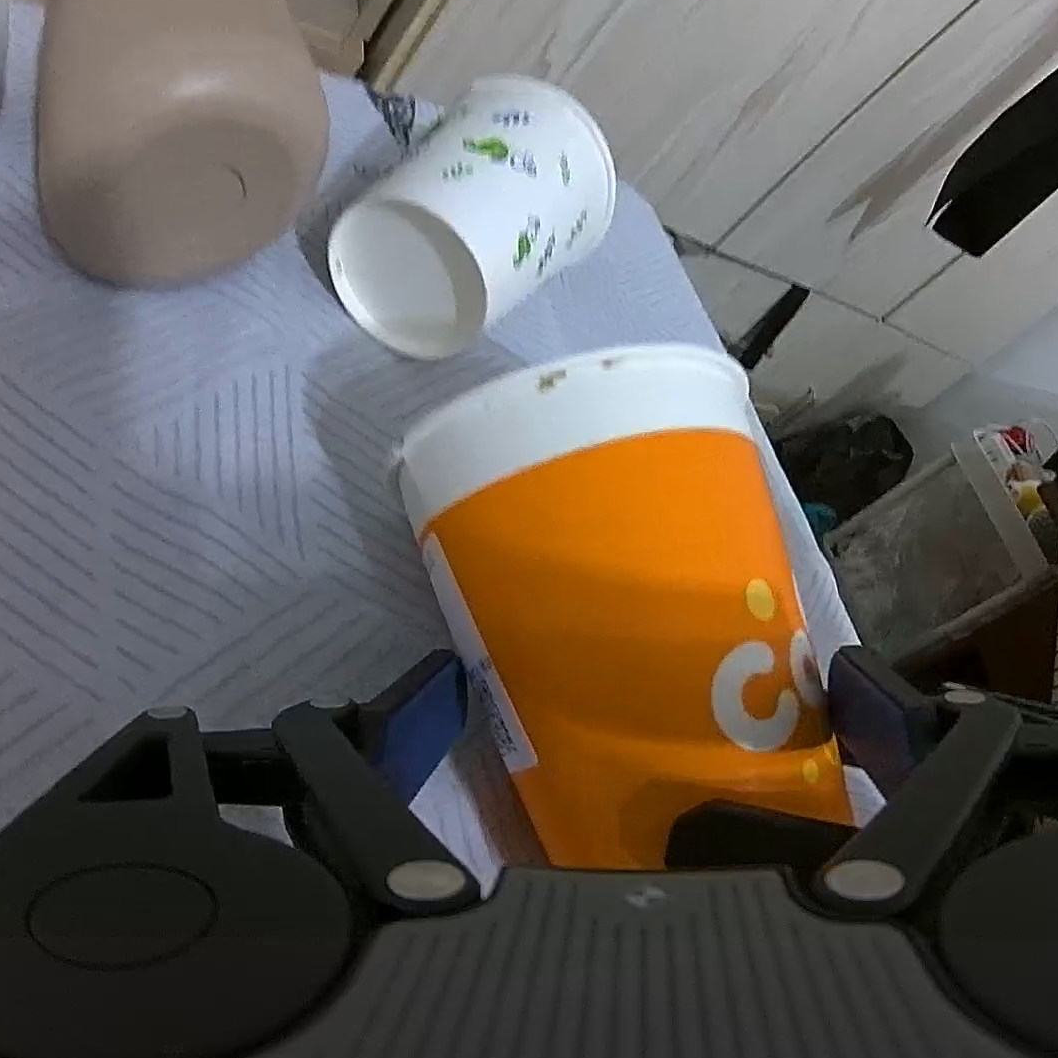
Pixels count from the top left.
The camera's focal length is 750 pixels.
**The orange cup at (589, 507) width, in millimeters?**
65

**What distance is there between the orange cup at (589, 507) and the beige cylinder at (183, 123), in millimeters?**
117

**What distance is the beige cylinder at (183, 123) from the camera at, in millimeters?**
119

